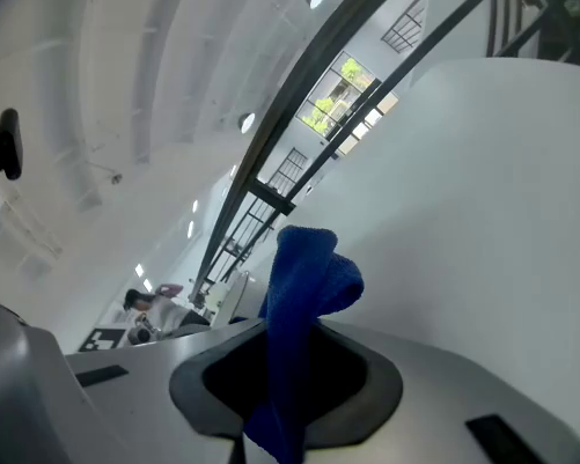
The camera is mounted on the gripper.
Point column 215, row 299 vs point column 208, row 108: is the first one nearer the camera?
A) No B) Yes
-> B)
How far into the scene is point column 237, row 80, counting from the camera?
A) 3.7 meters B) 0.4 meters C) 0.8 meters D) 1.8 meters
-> A)
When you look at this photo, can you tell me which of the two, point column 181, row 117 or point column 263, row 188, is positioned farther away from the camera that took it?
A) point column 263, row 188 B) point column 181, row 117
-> B)
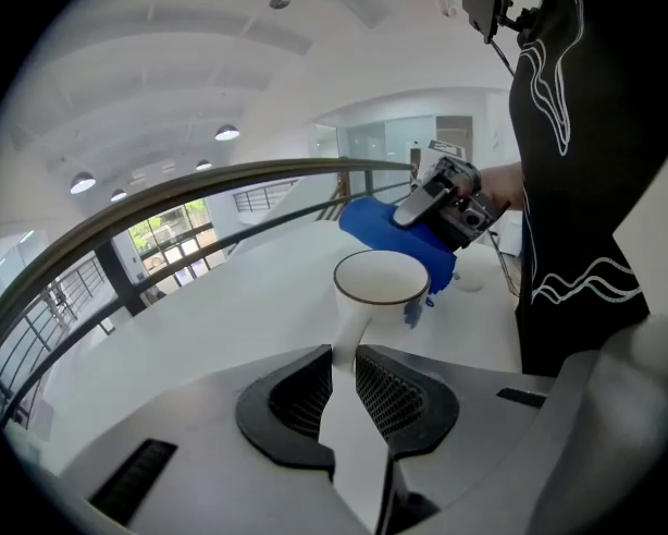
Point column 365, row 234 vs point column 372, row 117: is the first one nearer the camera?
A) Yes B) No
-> A)
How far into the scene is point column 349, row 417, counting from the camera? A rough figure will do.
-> 0.1 meters
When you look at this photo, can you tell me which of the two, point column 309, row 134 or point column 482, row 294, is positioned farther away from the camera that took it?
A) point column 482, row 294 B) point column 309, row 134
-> B)
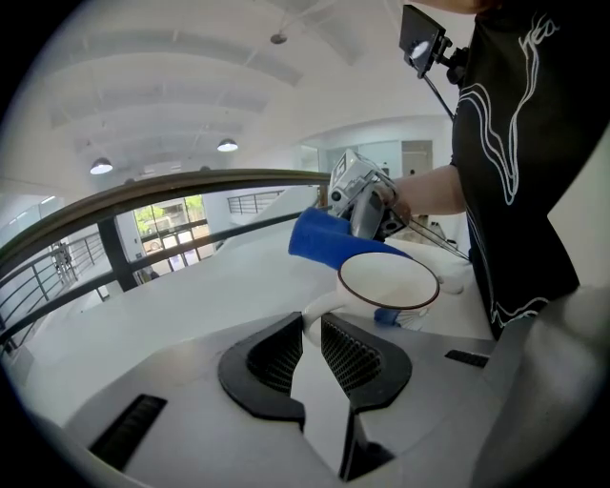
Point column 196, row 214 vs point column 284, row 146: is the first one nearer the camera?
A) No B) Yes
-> A)
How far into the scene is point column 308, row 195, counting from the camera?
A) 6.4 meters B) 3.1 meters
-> B)
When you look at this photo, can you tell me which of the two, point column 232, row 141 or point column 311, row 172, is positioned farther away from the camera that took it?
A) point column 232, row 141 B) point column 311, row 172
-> A)
